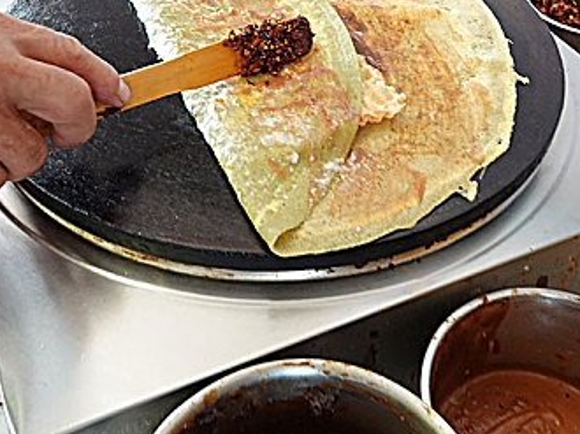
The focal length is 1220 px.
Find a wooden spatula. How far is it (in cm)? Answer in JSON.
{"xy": [213, 62], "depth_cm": 86.6}
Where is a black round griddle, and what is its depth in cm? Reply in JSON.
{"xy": [178, 162], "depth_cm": 83.8}
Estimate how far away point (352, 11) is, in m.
0.950
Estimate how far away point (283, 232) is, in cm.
78.4
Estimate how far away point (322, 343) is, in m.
0.769
